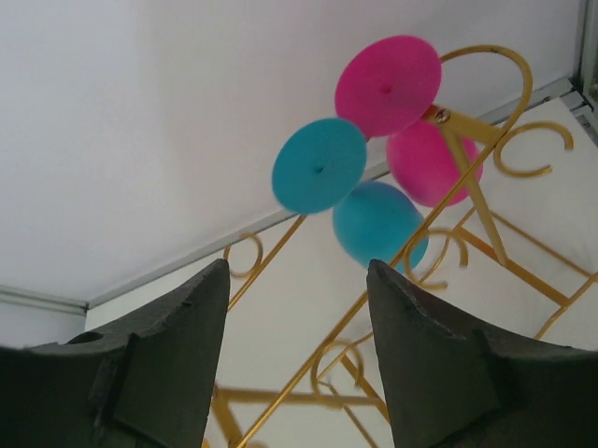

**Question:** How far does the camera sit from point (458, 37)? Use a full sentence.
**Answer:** The range from the camera to point (458, 37) is 45.4 cm.

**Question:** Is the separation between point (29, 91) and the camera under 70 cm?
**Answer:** yep

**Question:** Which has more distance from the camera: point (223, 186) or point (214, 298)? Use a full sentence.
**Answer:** From the camera's viewpoint, the farther of point (214, 298) and point (223, 186) is point (223, 186).

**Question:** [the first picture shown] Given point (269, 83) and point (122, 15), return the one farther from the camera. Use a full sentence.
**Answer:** Looking at point (269, 83) and point (122, 15), the one further back is point (269, 83).

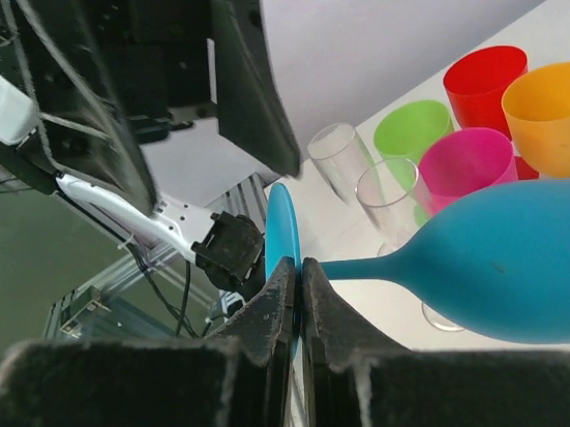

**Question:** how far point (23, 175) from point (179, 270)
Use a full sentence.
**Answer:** The actual distance between point (23, 175) and point (179, 270) is close to 41.2 cm.

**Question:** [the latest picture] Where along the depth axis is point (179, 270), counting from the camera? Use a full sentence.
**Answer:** Point (179, 270) sits 85.9 cm from the camera.

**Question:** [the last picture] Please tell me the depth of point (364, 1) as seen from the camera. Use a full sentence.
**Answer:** The range from the camera to point (364, 1) is 70.2 cm.

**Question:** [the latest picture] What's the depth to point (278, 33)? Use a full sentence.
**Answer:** The distance between the lens and point (278, 33) is 70.3 cm.

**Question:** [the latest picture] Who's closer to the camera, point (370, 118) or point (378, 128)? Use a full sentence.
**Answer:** The nearer to the camera, of point (370, 118) and point (378, 128), is point (378, 128).

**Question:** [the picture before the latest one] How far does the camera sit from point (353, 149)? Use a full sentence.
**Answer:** Point (353, 149) has a depth from the camera of 24.2 cm.

